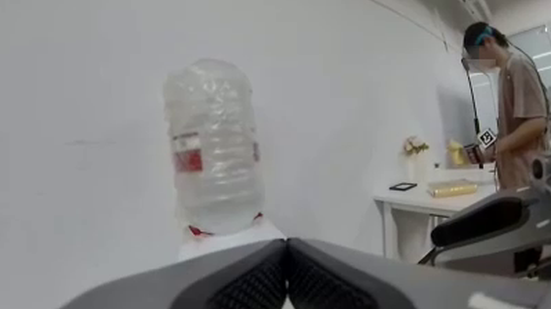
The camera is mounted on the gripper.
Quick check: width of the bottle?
Around 9 in
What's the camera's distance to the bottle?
Around 20 in
